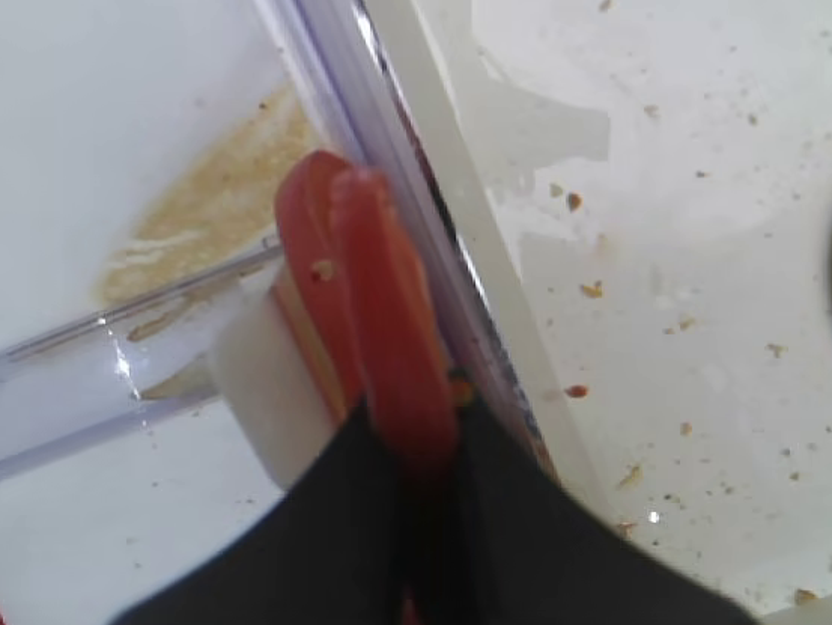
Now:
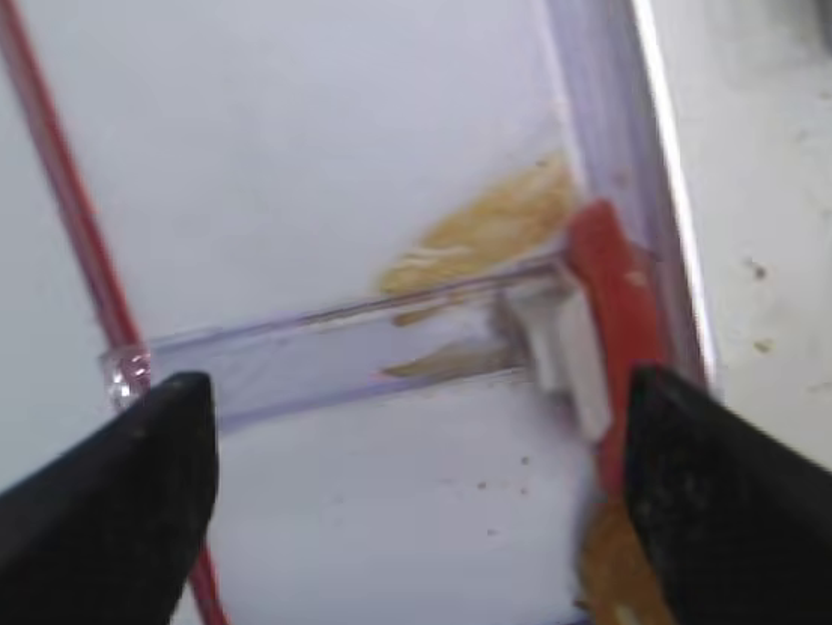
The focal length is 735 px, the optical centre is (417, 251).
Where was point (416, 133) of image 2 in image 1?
[81, 93]
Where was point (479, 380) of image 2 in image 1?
hidden
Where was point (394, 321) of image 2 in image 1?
[129, 335]
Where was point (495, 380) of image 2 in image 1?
hidden
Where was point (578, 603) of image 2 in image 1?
hidden
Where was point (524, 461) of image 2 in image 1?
hidden
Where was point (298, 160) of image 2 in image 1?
out of view
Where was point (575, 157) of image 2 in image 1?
[302, 90]
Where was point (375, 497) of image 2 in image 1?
[172, 537]
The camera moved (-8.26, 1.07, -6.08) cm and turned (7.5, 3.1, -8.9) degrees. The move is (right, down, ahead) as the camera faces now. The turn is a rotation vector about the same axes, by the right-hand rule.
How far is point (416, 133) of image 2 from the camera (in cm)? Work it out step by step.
Same point in image 1: (81, 93)
Lens distortion: small
Without the rotation = (81, 93) rotated by (-7.5, -3.1, 8.9) degrees = (62, 136)
Shift in x = 62 - 416 = -354 px
Pixels from centre = 62 - 417 = -355 px
Depth = (focal length * move right - pixels from centre * move ahead) / shift = (735 * (-8.26) - (-355) * (-6.08)) / (-354) = (-6071.1 - 2158.4) / (-354) = -8229.5 / (-354) = 23.2 cm
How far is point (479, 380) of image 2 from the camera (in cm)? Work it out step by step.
Same point in image 1: hidden, so can't triangulate
Estimated depth ≈ 25.3 cm
